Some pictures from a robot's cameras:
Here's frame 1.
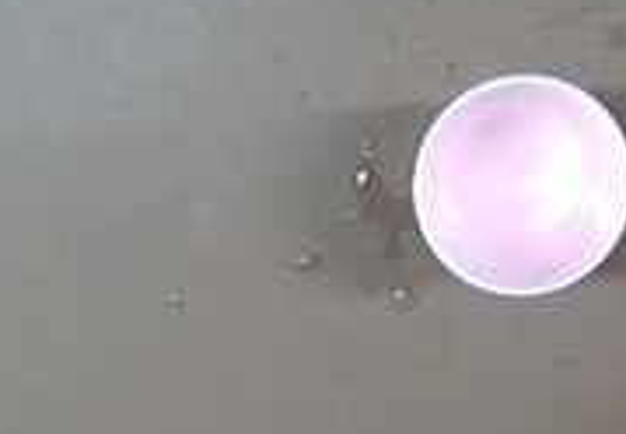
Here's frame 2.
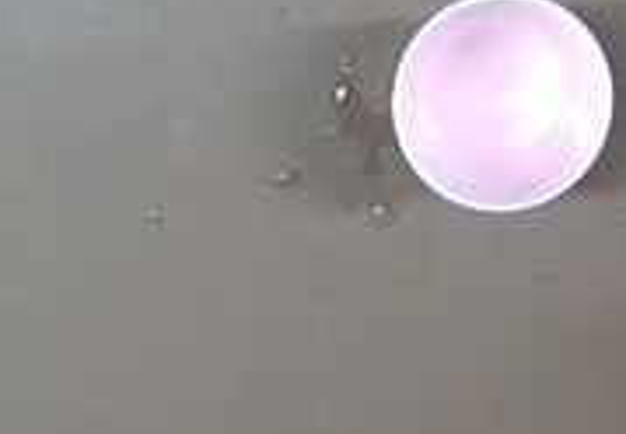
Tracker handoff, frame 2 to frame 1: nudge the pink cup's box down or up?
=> Down
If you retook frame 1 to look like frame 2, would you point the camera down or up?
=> Down
